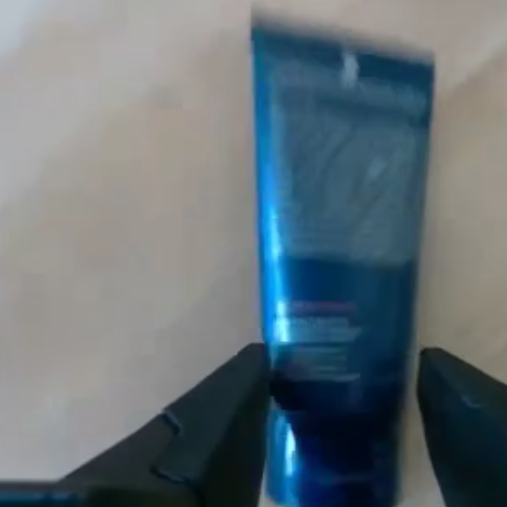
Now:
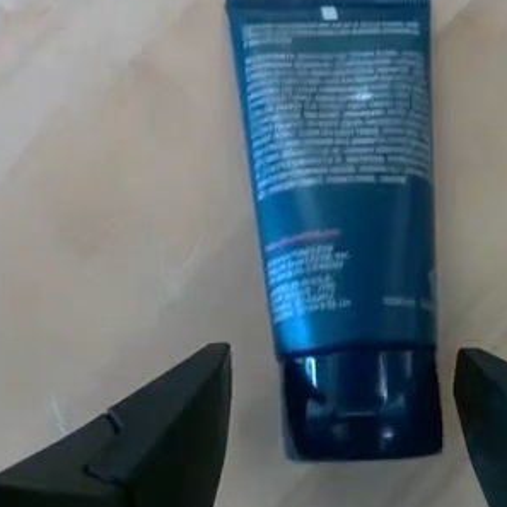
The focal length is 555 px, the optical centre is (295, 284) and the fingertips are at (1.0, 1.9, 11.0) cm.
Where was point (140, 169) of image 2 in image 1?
[151, 192]
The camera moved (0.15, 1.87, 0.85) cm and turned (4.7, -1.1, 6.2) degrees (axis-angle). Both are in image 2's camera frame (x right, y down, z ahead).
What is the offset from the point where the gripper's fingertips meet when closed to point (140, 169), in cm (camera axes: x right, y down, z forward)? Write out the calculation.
In image 1: (151, 192)
Lens distortion: small
With the camera's turn undone = (151, 192) rotated by (-4.7, 1.1, -6.2) degrees = (157, 254)
Shift in y = 254 - 169 = 85 px
Pixels from centre = 254 - 284 = -30 px
Depth = (focal length * move down - pixels from centre * move ahead) / shift = (555 * 1.87 - (-30) * 0.85) / 85 = (1037.85 - (-25.5)) / 85 = 1063.35 / 85 = 12.5 cm
Right of the camera = (x - centre x) * depth / focal length = (140 - 295) * 12.5 / 555 = -3.5 cm
Down from the camera = (y - centre y) * depth / focal length = (169 - 284) * 12.5 / 555 = -2.6 cm
Offset = (right, down, depth) - fingertips = (-3.5, -2.6, 12.5) - (1.0, 1.9, 11.0) = (-4.5, -4.5, 1.5) cm
Between the fingers? no
